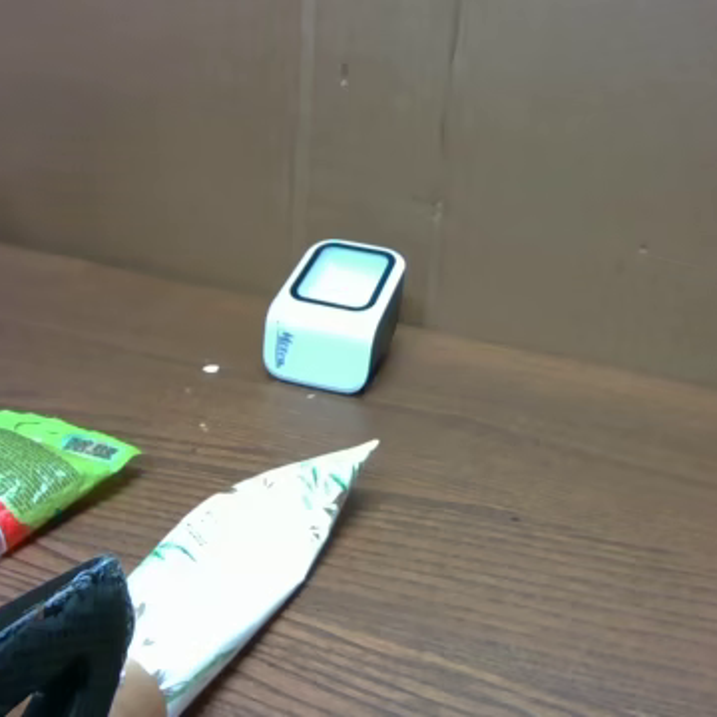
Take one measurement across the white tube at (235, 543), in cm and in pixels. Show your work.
True size ≈ 6.0 cm
Endpoints: (198, 508), (289, 594)
Apparent size = √((289 - 198)² + (594 - 508)²) = 125 px
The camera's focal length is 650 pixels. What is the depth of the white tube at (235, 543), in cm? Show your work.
Distance = focal length × true size / apparent size = 650 × 6.0 / 125 = 31.2 cm
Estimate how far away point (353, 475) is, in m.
0.367
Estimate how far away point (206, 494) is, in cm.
39.0
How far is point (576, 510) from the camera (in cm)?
41.8
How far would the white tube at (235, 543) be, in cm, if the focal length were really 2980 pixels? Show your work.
Distance = focal length × true size / apparent size = 2980 × 6.0 / 125 = 143.0 cm
